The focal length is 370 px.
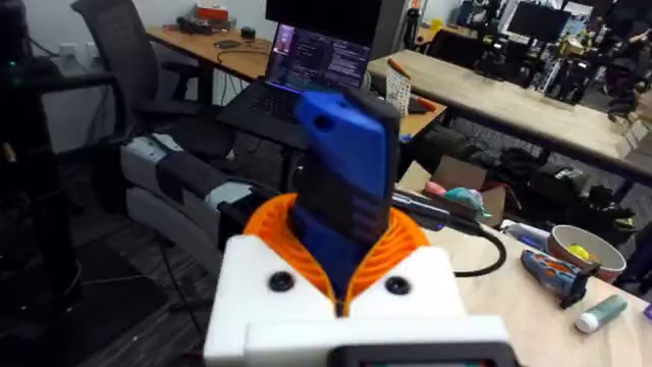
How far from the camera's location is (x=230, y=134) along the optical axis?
1.827 metres

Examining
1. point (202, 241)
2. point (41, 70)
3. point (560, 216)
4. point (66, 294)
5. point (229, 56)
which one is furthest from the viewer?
point (560, 216)

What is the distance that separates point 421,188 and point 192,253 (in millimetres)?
759

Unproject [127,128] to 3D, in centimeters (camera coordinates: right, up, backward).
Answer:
(-82.4, 19.8, -151.6)

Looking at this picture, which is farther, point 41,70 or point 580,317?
point 41,70

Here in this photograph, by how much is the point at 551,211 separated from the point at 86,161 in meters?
2.748

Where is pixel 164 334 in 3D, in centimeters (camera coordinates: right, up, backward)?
(-60.4, -57.4, -135.7)

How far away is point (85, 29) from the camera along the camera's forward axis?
175.3 cm

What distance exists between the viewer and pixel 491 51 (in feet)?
8.173

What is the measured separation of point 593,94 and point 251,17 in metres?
5.021

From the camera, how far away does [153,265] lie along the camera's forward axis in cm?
163.3

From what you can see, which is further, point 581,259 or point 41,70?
point 41,70

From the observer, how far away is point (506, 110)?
2014 mm

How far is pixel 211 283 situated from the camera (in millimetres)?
1599

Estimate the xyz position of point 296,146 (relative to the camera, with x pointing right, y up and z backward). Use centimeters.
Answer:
(-8.8, 8.2, -97.3)

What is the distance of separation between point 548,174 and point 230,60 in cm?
197.4

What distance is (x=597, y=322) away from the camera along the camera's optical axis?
0.607 meters

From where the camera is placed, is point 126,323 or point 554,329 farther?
point 126,323

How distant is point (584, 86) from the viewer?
2403mm

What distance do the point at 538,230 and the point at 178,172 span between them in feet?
3.080

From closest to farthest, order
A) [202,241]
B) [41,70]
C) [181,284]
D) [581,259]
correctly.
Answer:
[202,241] → [581,259] → [41,70] → [181,284]

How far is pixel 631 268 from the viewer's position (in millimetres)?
1897

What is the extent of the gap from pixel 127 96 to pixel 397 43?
2077mm
